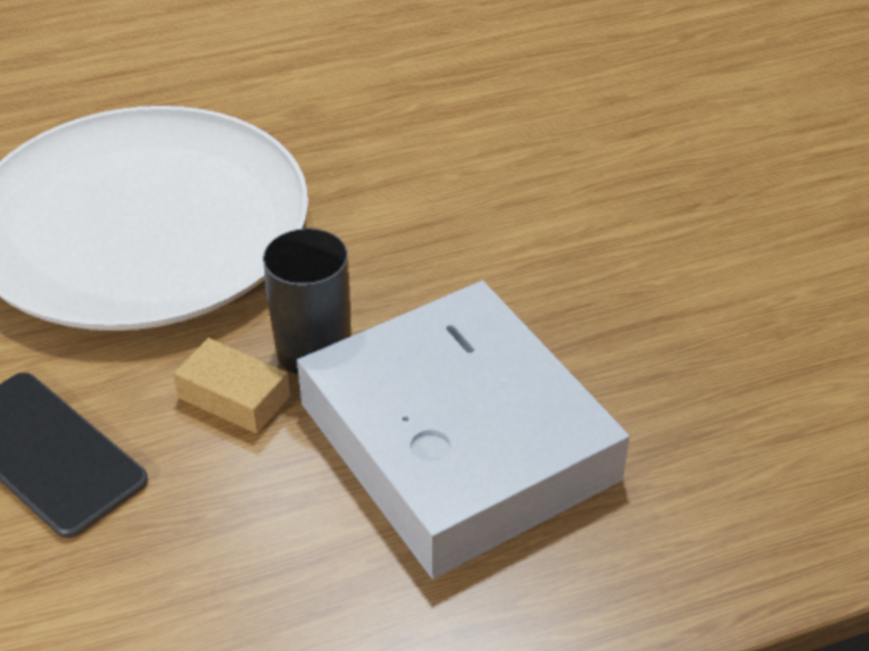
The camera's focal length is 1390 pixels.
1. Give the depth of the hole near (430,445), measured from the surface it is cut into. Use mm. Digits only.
4
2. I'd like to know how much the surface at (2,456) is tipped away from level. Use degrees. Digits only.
0
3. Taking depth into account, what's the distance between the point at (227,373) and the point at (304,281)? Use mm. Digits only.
93
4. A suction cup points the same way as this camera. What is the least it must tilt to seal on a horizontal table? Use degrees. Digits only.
45
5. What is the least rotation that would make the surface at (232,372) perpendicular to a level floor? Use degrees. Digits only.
90
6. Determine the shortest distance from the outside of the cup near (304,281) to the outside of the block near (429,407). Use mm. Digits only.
14
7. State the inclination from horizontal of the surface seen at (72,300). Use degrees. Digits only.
0
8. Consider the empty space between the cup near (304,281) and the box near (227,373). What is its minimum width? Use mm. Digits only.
19
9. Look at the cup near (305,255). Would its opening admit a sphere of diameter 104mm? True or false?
False
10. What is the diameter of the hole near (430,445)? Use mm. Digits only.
27
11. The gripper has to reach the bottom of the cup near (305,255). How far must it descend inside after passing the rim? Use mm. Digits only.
87
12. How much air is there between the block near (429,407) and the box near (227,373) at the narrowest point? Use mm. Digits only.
11
